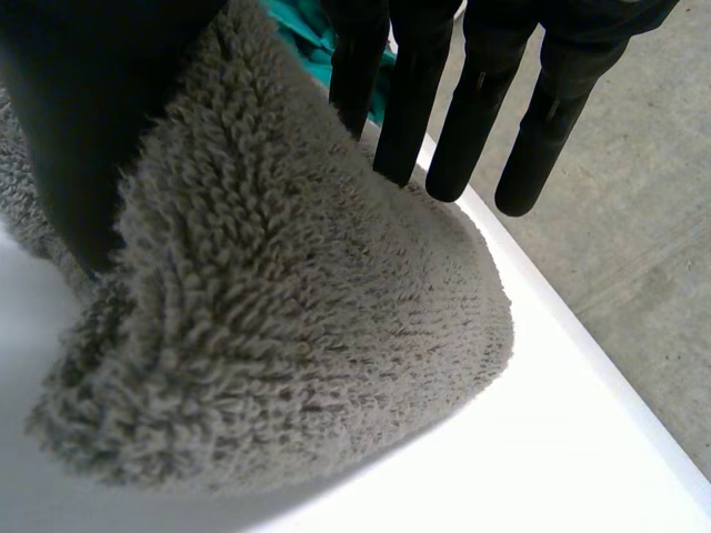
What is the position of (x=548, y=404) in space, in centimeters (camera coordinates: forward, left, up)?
(28.0, -12.7, -9.1)

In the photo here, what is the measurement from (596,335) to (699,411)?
138 millimetres

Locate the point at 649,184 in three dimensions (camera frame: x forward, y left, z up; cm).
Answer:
(59.3, -40.7, 10.7)

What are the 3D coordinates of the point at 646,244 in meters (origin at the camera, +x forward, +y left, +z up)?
(0.584, -0.396, 0.024)

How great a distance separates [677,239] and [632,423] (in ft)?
0.93

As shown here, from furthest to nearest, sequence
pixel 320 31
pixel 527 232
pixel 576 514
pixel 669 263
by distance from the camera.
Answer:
pixel 527 232, pixel 669 263, pixel 320 31, pixel 576 514

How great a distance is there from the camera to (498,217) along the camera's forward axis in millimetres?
727

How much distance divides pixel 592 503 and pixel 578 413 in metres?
0.09

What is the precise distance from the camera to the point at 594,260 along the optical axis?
24.45 inches

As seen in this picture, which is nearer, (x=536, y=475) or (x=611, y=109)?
(x=536, y=475)

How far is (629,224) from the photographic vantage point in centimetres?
60.1

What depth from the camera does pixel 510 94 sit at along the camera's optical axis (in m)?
0.75

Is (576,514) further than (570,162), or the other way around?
(570,162)

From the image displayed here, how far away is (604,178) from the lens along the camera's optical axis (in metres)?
0.63

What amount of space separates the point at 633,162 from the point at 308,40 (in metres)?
0.48

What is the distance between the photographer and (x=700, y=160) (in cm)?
56.0

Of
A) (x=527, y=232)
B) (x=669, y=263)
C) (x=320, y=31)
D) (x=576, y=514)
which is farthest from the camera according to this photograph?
(x=527, y=232)

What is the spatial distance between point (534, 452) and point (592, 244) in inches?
19.37

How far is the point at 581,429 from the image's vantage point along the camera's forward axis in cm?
29.5

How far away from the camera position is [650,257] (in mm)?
579

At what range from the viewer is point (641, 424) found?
44.1cm

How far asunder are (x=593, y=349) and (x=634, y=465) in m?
0.23
